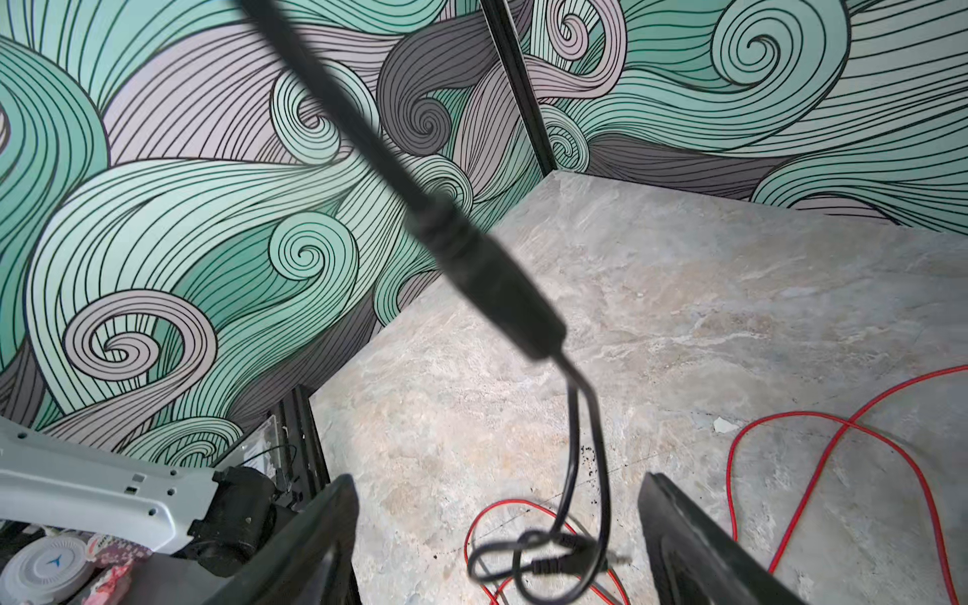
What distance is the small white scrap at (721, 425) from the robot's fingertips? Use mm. Approximately 345 mm.
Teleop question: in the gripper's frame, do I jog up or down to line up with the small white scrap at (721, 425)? Down.
